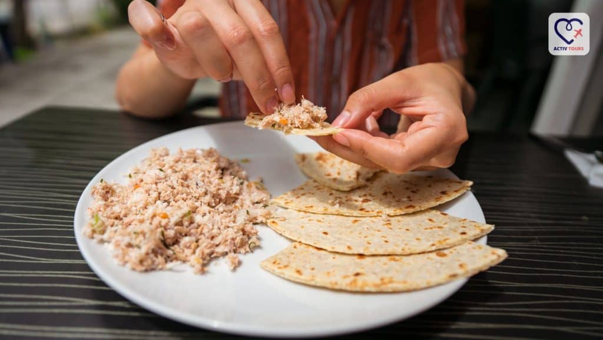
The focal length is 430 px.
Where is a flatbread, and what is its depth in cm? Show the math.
Position in the image: (381, 268)
Edges: (264, 268), (506, 257)
Apparent span = √((506 - 264)² + (268 - 257)²) = 242 px
True span ≈ 15.2 cm
Depth = focal length · true span / apparent span = 430 · 15.2 / 242 = 27.0 cm
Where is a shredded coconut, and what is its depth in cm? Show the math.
Position in the image: (179, 211)
Edges: (87, 223), (267, 201)
Apparent span = √((267 - 87)² + (223 - 201)²) = 181 px
True span ≈ 12.9 cm
Depth = focal length · true span / apparent span = 430 · 12.9 / 181 = 30.6 cm
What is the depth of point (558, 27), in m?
0.411
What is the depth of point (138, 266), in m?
0.259
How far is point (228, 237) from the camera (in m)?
0.294
